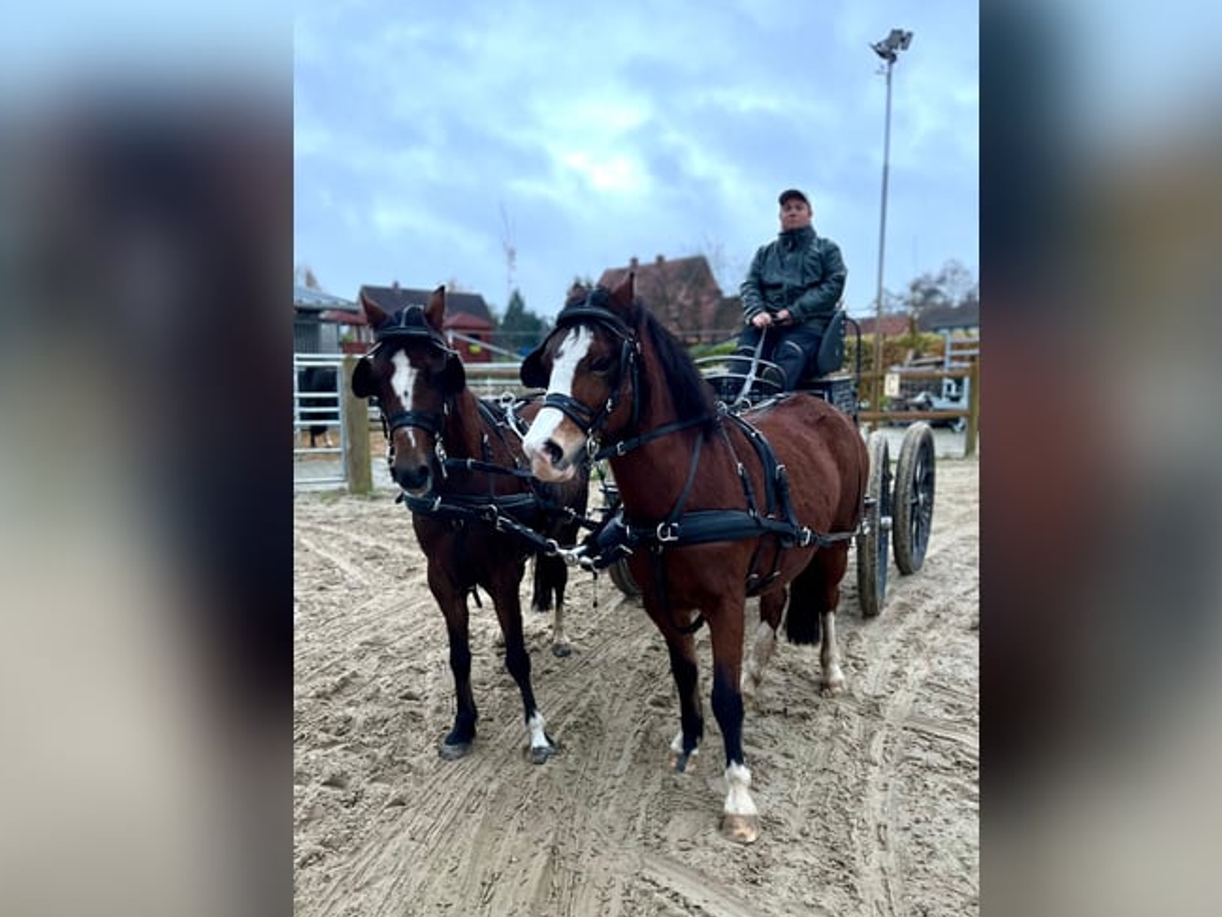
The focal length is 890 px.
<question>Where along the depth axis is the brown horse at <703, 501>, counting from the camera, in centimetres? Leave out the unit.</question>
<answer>233</answer>
